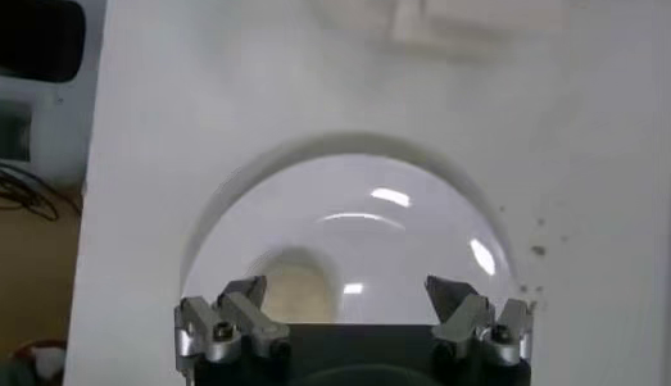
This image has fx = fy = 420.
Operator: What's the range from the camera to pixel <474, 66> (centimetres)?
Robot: about 42.3 cm
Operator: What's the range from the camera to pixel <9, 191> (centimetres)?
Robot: about 90.3 cm
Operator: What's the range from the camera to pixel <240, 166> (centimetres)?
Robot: about 39.3 cm
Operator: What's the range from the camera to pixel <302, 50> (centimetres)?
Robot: about 40.0 cm
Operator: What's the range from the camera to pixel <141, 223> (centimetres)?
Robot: about 38.2 cm
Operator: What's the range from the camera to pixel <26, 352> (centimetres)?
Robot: about 95.3 cm
